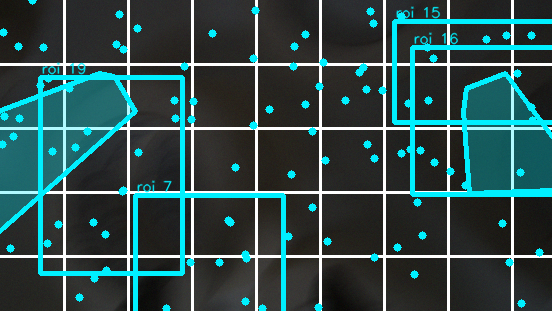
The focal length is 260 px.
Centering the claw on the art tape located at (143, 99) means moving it 4.8cm to the left and 4.5cm up.
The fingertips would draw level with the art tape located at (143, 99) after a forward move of 5.8cm.
